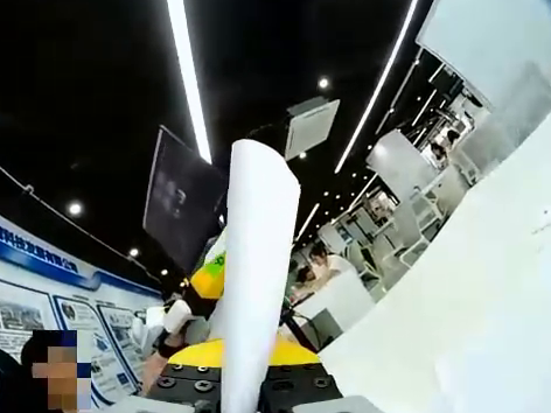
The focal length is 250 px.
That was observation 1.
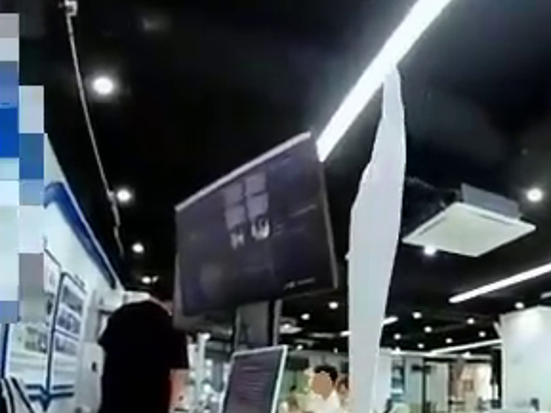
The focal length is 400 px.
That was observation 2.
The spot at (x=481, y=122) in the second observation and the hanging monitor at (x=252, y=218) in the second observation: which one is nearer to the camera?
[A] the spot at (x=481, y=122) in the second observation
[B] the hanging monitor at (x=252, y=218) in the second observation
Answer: B
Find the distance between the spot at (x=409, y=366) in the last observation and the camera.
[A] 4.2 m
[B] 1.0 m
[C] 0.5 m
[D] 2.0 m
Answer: A
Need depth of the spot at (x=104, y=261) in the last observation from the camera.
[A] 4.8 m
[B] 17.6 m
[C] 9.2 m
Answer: A
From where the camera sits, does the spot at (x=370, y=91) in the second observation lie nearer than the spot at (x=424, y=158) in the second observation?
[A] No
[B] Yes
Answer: B
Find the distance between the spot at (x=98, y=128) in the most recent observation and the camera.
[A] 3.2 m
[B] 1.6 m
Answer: A
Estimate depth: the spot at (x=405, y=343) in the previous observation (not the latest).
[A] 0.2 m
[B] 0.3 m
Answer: B
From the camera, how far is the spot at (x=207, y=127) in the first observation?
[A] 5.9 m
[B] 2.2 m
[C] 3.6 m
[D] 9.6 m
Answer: B
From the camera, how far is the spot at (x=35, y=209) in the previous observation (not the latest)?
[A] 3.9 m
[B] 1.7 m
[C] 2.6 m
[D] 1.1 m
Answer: B
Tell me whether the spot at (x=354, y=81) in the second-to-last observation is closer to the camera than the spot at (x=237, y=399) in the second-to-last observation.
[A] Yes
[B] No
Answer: B
